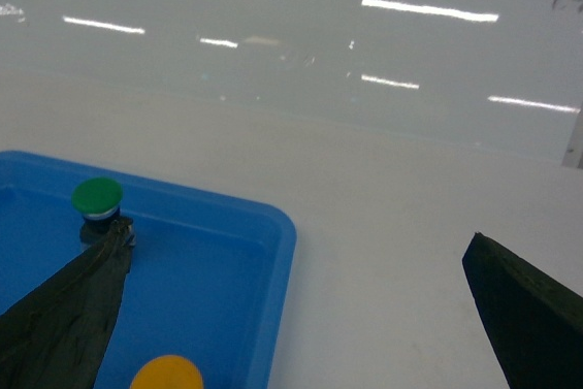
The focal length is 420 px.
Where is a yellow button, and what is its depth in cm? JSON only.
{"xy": [167, 374], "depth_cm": 22.3}
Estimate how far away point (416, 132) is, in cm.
57.6
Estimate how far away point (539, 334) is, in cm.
7.9
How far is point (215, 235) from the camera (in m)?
0.40
